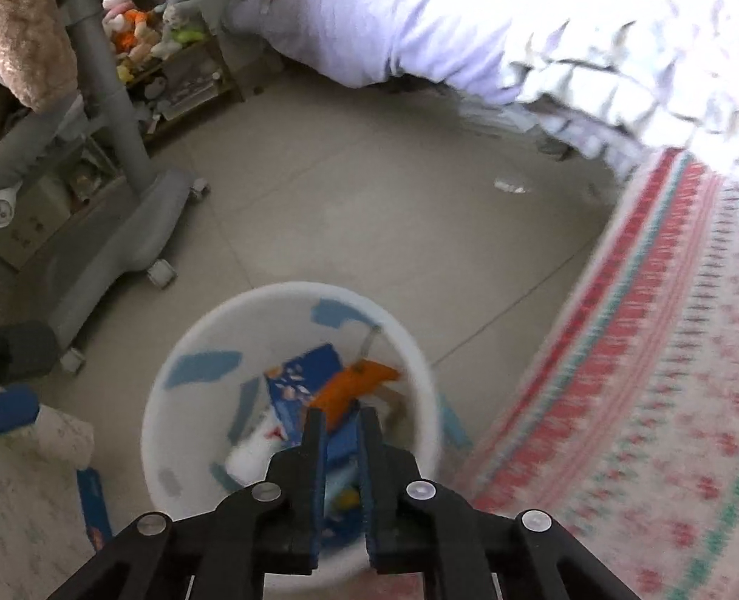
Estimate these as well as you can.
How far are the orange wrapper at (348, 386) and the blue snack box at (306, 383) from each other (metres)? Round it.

0.04 metres

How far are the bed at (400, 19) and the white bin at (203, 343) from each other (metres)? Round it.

0.62 metres

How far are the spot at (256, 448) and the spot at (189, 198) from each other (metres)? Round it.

0.82 metres

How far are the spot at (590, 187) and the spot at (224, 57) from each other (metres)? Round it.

1.29 metres

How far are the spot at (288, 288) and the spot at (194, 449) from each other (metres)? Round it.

0.13 metres

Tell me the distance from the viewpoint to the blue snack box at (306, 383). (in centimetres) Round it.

25 centimetres

